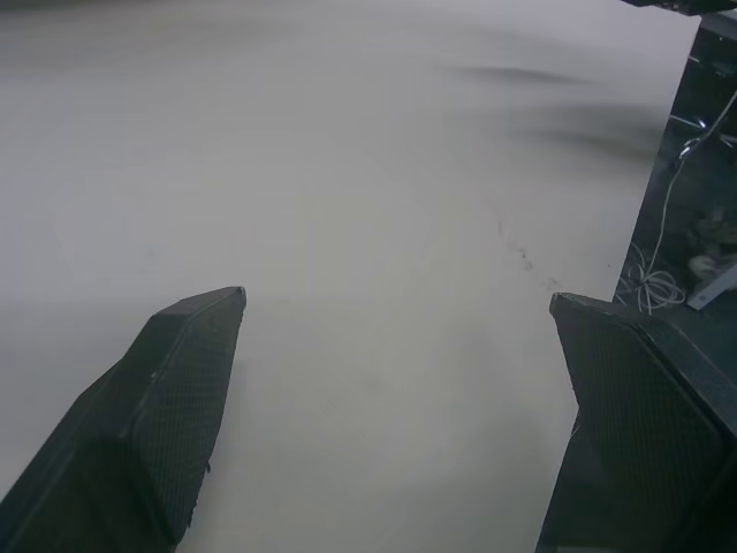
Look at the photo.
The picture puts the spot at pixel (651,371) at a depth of 7 cm.
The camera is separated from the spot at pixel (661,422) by 6 cm.
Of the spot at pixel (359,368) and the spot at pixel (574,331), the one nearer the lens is the spot at pixel (574,331).
